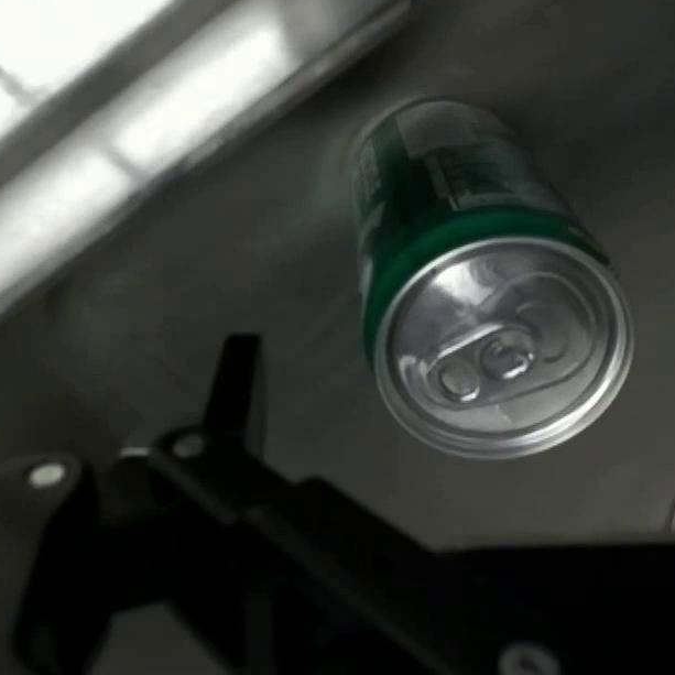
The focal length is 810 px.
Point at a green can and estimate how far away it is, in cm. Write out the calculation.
Position in the image: (494, 307)
Endpoints: (362, 328), (584, 228)
Apparent span = sqrt((584 - 362)^2 + (328 - 228)^2) = 243 px
Physical span: about 4.9 cm
Depth = focal length * physical span / apparent span = 810 * 4.9 / 243 = 16.3 cm
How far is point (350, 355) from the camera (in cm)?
28.3
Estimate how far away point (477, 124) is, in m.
0.23
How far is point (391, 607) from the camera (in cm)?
7.9
